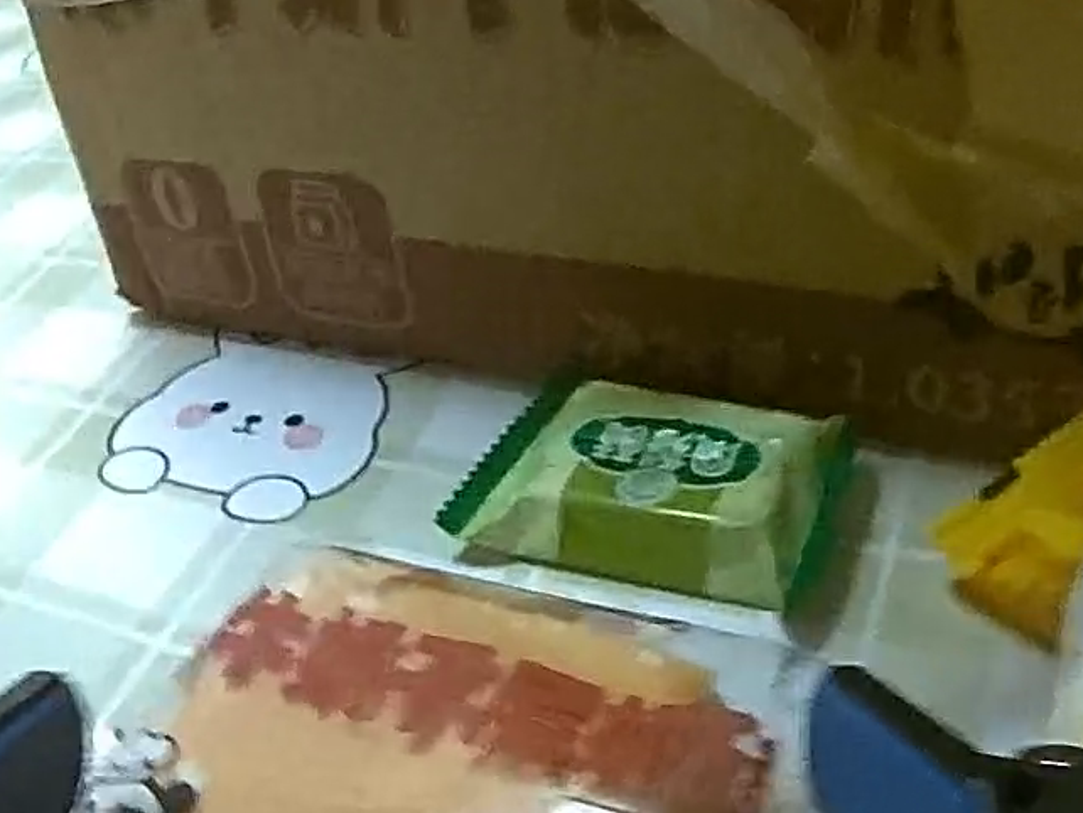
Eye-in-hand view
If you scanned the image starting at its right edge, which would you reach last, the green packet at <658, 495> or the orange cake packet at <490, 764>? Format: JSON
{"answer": "the orange cake packet"}
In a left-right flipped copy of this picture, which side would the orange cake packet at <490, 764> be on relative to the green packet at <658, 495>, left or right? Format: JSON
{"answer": "right"}
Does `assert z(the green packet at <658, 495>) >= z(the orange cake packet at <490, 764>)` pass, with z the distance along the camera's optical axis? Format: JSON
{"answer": "yes"}
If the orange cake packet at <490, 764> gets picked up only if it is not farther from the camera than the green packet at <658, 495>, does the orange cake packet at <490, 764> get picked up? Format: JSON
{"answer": "yes"}
